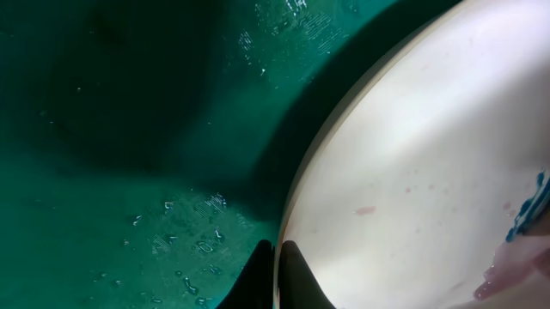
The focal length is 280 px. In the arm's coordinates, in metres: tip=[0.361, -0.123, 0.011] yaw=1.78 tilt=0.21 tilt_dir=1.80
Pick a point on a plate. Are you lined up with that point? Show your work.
Plate: pixel (412, 163)
Spot straight below the gripper: (266, 228)
Gap right in the image ~ 0.052 m
Gap up in the image ~ 0.026 m
Image right, in the arm's axes = (cos(yaw), sin(yaw)) = (cos(1.78), sin(1.78)) = (-0.208, 0.978)
Image up, in the arm's axes = (-sin(yaw), cos(yaw)) = (-0.978, -0.208)
Move = gap right * image right + gap up * image up = 0.052 * (-0.208, 0.978) + 0.026 * (-0.978, -0.208) = (-0.036, 0.045) m
New position = tip + move = (0.361, -0.123) + (-0.036, 0.045) = (0.325, -0.078) m
Length of the move = sqrt((-0.036)**2 + 0.045**2) = 0.058 m
Lined up (within 0.02 m)? 0.058 >= 0.02, so no
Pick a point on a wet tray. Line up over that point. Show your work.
Wet tray: pixel (129, 172)
Spot straight below the gripper: (266, 228)
Gap right in the image ~ -0.044 m
Gap up in the image ~ 0.029 m
Image right, in the arm's axes = (cos(yaw), sin(yaw)) = (cos(1.78), sin(1.78)) = (-0.208, 0.978)
Image up, in the arm's axes = (-sin(yaw), cos(yaw)) = (-0.978, -0.208)
Move = gap right * image right + gap up * image up = -0.044 * (-0.208, 0.978) + 0.029 * (-0.978, -0.208) = (-0.019, -0.049) m
New position = tip + move = (0.361, -0.123) + (-0.019, -0.049) = (0.342, -0.172) m
Length of the move = sqrt((-0.019)**2 + (-0.049)**2) = 0.053 m
Already lined up (within 0.02 m)? 0.053 >= 0.02, so no
